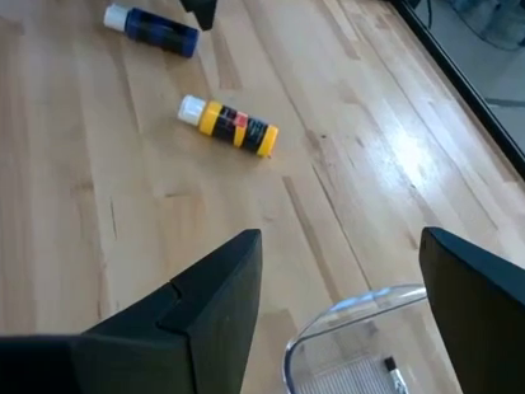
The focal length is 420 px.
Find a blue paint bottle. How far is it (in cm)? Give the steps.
Pixel: (149, 28)
Edge pixels: (106, 13), (196, 44)
Apparent size = sqrt((196 - 106)^2 + (44 - 13)^2) = 95 px
Real size ≈ 10.0 cm
Distance from the camera = focal length * real size / apparent size = 420 * 10.0 / 95 = 44.2 cm
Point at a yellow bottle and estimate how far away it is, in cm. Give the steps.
Pixel: (225, 123)
Edge pixels: (181, 105), (273, 143)
Apparent size = sqrt((273 - 181)^2 + (143 - 105)^2) = 100 px
Real size ≈ 9.8 cm
Distance from the camera = focal length * real size / apparent size = 420 * 9.8 / 100 = 41.2 cm
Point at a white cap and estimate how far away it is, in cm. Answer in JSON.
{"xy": [115, 19], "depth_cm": 45.7}
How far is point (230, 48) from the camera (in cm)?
53.9
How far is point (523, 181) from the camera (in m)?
0.635
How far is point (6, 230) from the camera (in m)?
0.300
